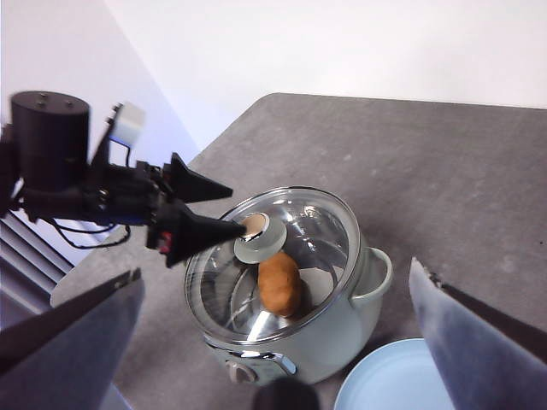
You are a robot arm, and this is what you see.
### How far forward is the orange-brown potato seen at 279,286, measured from the fingertips along where the gripper points in metres?
around 0.304 metres

### how much to nudge the hand left or right for the light blue plate seen at 385,379
I need it in metres.
right by 0.125 metres

### Are my fingertips within 0.58 metres of the pale green steamer seen at 333,337? True or false?
true

